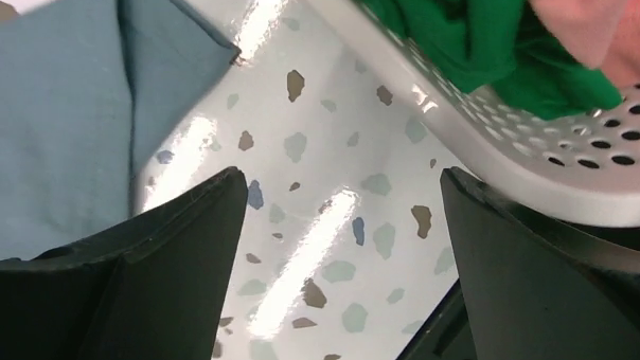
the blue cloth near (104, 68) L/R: left
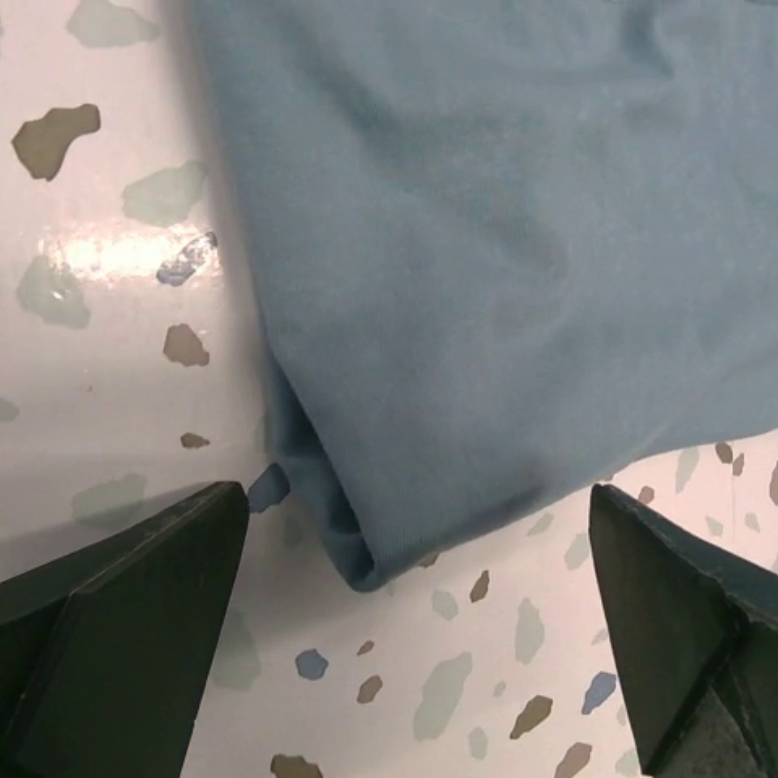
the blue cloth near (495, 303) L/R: right
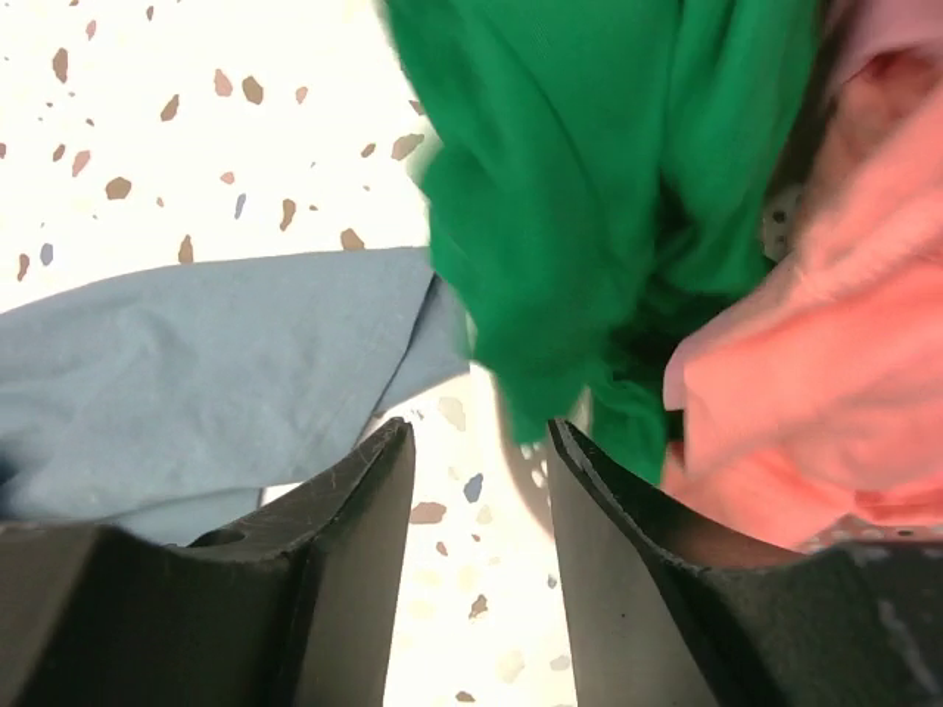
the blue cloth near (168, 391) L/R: left
